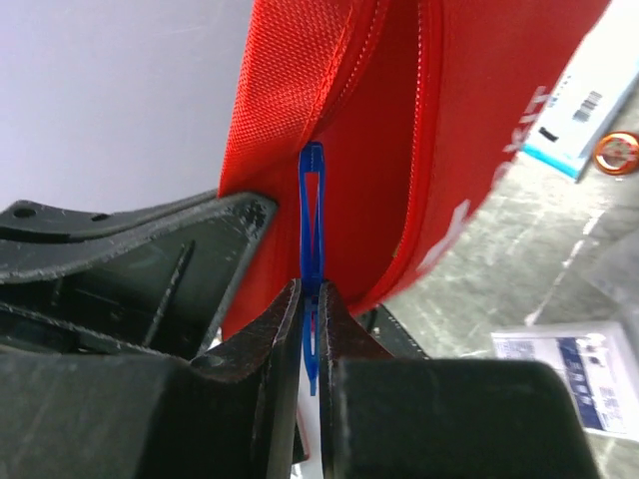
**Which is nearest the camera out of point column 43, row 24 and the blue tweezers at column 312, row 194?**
The blue tweezers at column 312, row 194.

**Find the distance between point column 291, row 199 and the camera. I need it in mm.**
145 mm.

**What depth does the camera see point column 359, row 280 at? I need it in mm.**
162 mm.

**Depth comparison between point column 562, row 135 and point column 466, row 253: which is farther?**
Point column 466, row 253.

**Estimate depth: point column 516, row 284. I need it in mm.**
308 mm.

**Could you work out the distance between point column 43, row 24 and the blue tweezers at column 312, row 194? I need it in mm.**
550 mm.

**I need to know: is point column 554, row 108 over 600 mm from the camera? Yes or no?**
No.

